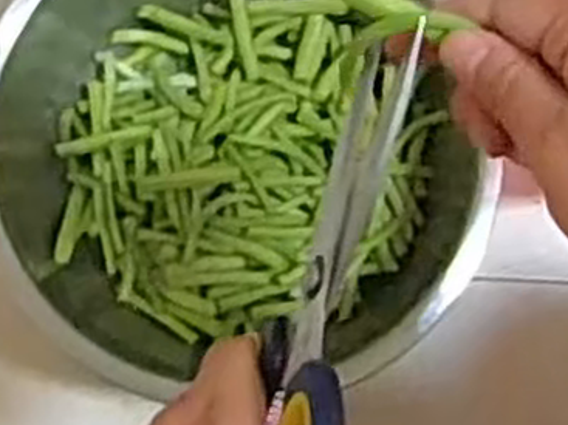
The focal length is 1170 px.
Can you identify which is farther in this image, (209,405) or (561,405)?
(561,405)

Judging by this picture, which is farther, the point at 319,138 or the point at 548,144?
the point at 319,138

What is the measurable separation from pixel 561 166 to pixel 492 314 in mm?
429

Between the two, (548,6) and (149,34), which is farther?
(149,34)

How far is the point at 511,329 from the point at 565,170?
1.421ft

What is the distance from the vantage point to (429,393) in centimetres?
71.0

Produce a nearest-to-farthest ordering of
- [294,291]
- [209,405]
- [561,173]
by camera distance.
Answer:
[561,173] → [209,405] → [294,291]

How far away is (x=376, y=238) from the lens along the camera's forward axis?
0.679 metres

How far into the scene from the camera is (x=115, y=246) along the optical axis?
2.266 feet

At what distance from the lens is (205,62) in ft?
2.269

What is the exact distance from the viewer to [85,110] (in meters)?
0.691

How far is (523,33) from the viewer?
0.318 meters

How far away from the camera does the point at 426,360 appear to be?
71.0cm

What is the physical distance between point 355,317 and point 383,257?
3.9cm

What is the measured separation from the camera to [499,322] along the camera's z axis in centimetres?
71.2

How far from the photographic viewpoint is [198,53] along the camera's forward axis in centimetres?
70.4

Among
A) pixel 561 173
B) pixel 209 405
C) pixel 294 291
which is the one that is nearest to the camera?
pixel 561 173

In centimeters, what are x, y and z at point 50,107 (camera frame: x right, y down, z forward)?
(-13.7, -6.2, 68.7)

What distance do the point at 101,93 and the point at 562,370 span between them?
32.5 centimetres

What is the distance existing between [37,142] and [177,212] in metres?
0.092

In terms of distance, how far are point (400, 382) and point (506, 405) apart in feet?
0.221

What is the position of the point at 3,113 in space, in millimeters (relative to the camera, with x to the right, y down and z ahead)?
(-161, -57, 678)

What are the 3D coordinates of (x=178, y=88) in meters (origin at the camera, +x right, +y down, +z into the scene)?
(-0.062, -0.073, 0.689)
